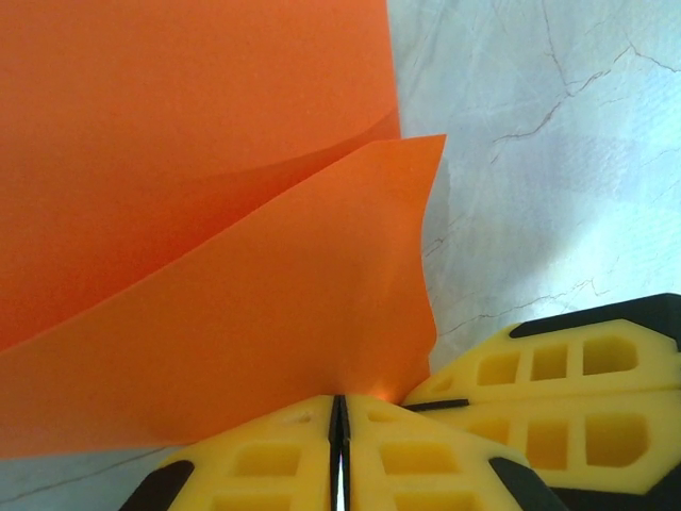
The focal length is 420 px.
Range to the orange sheet seen at (x=213, y=213)? Measure in meters. -> 0.061 metres
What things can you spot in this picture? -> There is a folded orange sheet on a pale veined surface, with yellow and black gripper fingers along the bottom.
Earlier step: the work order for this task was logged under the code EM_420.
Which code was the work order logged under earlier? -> The work order was logged under the code EM_420.
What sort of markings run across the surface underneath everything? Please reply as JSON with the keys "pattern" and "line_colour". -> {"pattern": "thin, branching marble-like veins", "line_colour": "brownish"}
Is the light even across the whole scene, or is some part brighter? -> The light is uneven, with a bright glare on the pale surface at the right.
